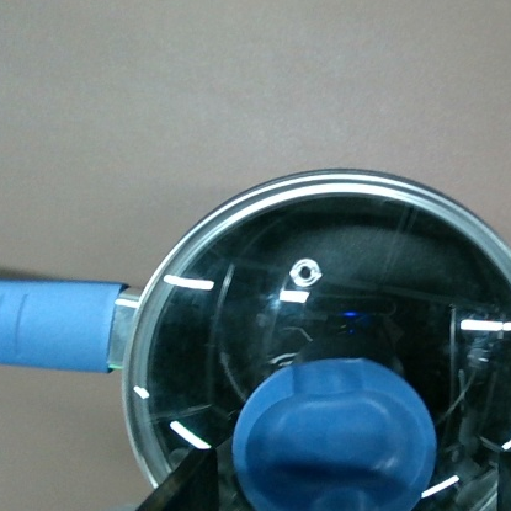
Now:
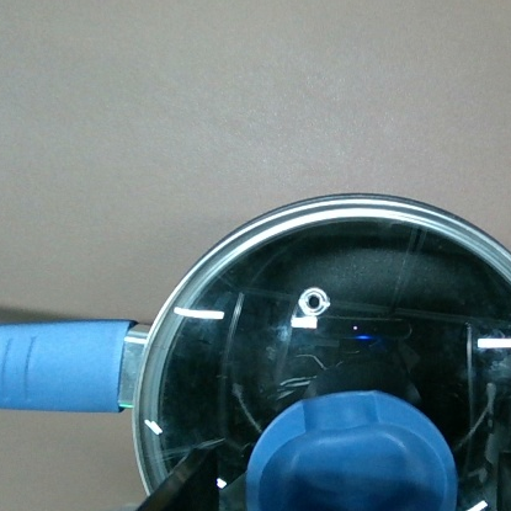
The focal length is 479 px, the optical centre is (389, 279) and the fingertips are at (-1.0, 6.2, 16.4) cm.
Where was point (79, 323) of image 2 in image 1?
[71, 283]
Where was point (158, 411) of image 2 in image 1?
[147, 373]
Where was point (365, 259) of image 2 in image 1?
[355, 235]
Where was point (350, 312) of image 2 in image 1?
[338, 287]
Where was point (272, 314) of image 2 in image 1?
[265, 282]
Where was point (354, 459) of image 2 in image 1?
[339, 422]
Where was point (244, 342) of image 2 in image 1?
[235, 309]
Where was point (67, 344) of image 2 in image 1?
[58, 303]
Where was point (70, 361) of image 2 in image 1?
[62, 320]
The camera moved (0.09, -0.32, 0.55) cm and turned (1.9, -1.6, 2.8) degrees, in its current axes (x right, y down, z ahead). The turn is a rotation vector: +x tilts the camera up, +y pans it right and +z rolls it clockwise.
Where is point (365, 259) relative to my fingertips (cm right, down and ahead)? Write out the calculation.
Match in image 1: (355, 235)
Lens distortion: small
With the camera's turn undone = (355, 235) rotated by (-1.9, 1.6, -2.8) degrees = (367, 252)
Disparity in y = 252 - 259 = -7 px, too small to triangulate
Depth ≈ 17.7 cm
Right of the camera = (x - centre x) * depth / focal length = (365 - 389) * 17.7 / 479 = -0.9 cm
Down from the camera = (y - centre y) * depth / focal length = (259 - 279) * 17.7 / 479 = -0.7 cm
From the fingertips = (right, down, depth) - fingertips = (-0.9, -0.7, 17.7) - (-1.0, 6.2, 16.4) = (0.1, -6.9, 1.3) cm
Would closing now pinch that exact spot? no
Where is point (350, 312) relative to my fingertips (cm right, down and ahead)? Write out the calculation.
Match in image 1: (338, 287)
Lens distortion: small
With the camera's turn undone = (338, 287) rotated by (-1.9, 1.6, -2.8) degrees = (352, 305)
Disparity in y = 305 - 312 = -7 px, too small to triangulate
Depth ≈ 18.0 cm
Right of the camera = (x - centre x) * depth / focal length = (350 - 389) * 18.0 / 479 = -1.5 cm
Down from the camera = (y - centre y) * depth / focal length = (312 - 279) * 18.0 / 479 = 1.2 cm
From the fingertips = (right, down, depth) - fingertips = (-1.5, 1.2, 18.0) - (-1.0, 6.2, 16.4) = (-0.5, -5.0, 1.6) cm
Would closing now pinch that exact spot? no
